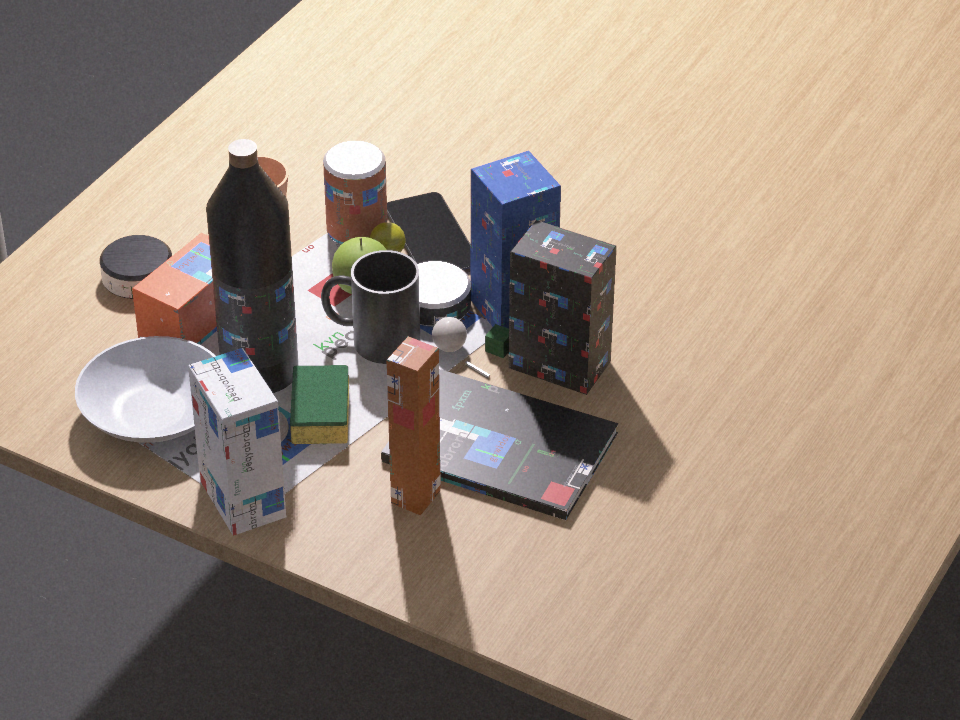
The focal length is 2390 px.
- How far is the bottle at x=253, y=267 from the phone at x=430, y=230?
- 0.4 m
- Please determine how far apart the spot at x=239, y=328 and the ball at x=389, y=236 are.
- 0.3 m
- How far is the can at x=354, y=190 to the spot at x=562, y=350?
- 0.3 m
